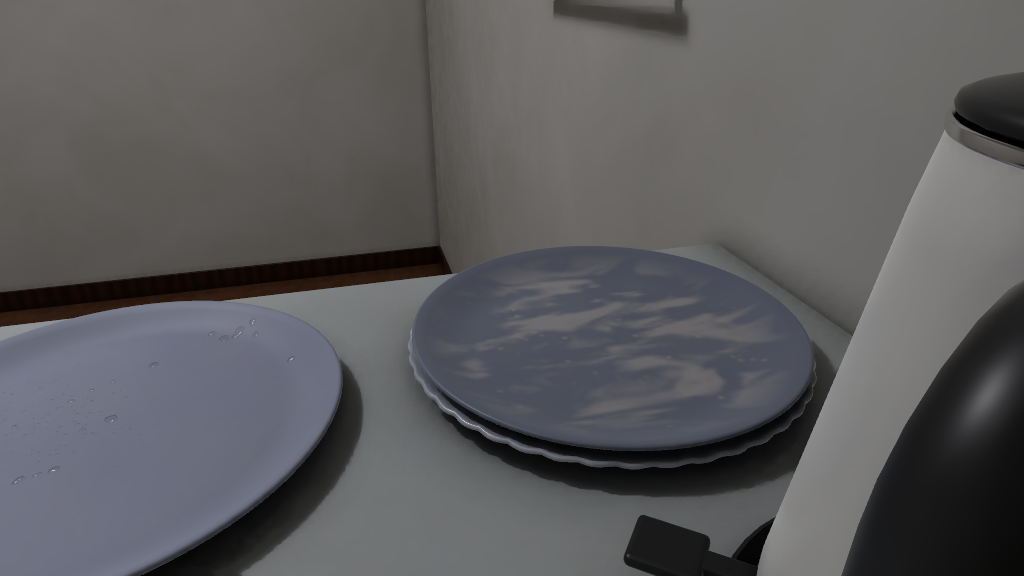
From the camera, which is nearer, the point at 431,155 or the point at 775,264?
the point at 775,264

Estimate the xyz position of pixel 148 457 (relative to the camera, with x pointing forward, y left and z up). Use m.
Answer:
(0.352, 0.201, -0.094)

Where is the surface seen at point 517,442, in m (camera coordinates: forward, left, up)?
(0.344, -0.003, -0.084)

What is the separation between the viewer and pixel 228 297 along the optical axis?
2.474m

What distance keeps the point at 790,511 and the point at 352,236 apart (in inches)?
99.57

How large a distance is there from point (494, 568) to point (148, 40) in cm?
240.6

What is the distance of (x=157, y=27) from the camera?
2126mm

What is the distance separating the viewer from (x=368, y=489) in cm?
33.7

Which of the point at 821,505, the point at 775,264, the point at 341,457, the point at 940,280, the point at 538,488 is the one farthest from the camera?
the point at 775,264

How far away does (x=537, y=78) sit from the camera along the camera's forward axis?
3.760ft

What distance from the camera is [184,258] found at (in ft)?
8.112

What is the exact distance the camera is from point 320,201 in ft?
8.252

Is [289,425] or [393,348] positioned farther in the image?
[393,348]

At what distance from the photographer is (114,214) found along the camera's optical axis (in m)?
2.339

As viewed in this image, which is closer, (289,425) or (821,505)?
(821,505)

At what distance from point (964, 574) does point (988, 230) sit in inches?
3.40

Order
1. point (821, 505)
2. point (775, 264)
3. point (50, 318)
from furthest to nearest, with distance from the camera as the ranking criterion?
point (50, 318)
point (775, 264)
point (821, 505)

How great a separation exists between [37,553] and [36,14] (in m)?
2.381

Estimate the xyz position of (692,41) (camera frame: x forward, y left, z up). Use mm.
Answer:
(642, -182, 249)

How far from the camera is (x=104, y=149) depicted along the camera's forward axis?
7.349ft

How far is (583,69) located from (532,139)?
0.300m

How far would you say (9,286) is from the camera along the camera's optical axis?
7.713 feet

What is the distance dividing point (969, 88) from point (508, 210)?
1330 mm
